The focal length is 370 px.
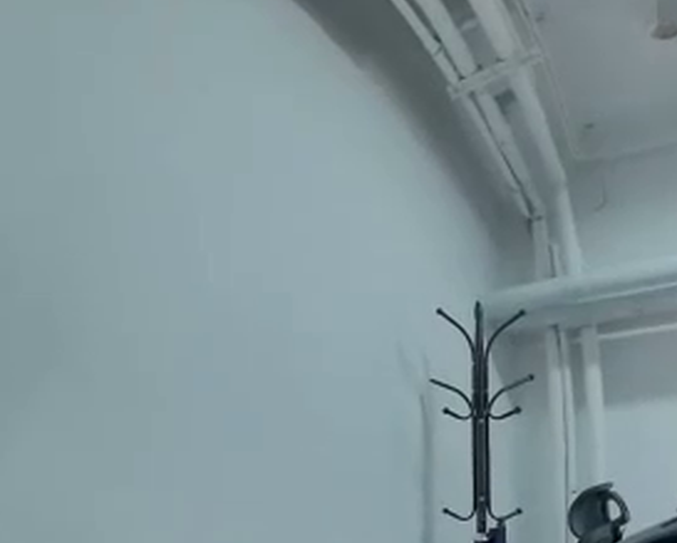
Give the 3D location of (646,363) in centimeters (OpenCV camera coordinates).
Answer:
(160.8, 41.5, 149.8)

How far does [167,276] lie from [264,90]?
63.1 cm

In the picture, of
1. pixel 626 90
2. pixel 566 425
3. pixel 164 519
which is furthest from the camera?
pixel 626 90

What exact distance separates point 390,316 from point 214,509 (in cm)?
81.5

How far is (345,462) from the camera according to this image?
0.936 metres

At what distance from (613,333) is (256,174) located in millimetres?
1900

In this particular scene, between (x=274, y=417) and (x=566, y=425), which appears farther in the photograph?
(x=566, y=425)

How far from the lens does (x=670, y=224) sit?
5.160ft

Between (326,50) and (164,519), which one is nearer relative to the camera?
(164,519)

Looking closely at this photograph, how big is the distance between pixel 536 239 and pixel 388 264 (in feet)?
3.956

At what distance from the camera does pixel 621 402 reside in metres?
1.481

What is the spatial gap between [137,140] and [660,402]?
2.293 m

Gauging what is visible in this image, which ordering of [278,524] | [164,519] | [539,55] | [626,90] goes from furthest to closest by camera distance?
[626,90] > [539,55] > [278,524] > [164,519]

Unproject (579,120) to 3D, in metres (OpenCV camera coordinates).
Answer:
(1.461, -1.074, 2.113)

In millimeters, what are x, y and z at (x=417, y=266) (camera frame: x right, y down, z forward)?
(309, -26, 1488)

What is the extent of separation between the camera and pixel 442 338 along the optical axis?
147.7 centimetres

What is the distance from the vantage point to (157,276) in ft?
2.489

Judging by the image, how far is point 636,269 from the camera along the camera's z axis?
1.348 meters

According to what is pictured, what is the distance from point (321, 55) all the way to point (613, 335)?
1.942 metres

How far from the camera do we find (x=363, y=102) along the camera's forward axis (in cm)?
148.9

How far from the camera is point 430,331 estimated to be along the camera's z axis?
4.672 ft

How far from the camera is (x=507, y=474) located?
1494 millimetres

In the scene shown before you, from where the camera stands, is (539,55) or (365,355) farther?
(539,55)
